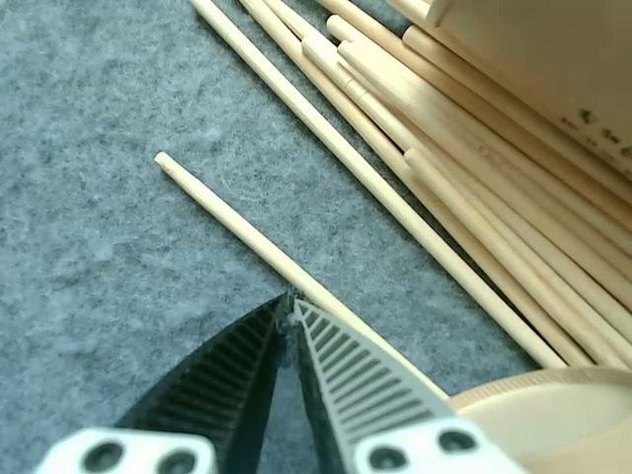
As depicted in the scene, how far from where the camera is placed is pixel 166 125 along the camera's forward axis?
0.144m

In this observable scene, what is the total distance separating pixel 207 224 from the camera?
5.50 inches

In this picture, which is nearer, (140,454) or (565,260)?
(140,454)

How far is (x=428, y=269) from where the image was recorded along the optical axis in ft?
0.441

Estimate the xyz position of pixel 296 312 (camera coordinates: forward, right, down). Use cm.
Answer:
(12.4, -0.6, 2.1)

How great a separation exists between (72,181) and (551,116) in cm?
14.5

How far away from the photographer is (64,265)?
141 millimetres

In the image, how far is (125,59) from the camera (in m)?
0.147

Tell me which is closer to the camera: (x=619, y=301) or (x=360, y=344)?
(x=360, y=344)

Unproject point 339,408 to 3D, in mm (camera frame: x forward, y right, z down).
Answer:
(86, 4, 33)

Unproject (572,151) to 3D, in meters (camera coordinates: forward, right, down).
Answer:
(0.126, 0.072, -0.024)

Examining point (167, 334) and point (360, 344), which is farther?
point (167, 334)

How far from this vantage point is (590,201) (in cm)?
12.7

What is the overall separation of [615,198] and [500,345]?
0.053 m

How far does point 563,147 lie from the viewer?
12.6cm

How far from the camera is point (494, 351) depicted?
131 mm

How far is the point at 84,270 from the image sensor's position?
141 mm

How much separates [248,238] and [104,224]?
0.155 ft

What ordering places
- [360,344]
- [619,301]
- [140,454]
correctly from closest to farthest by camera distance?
[140,454]
[360,344]
[619,301]

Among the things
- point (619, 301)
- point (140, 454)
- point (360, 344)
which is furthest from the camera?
point (619, 301)

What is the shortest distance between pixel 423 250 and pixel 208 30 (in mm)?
99

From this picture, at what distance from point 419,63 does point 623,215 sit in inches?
2.88

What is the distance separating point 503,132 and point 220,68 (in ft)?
0.295
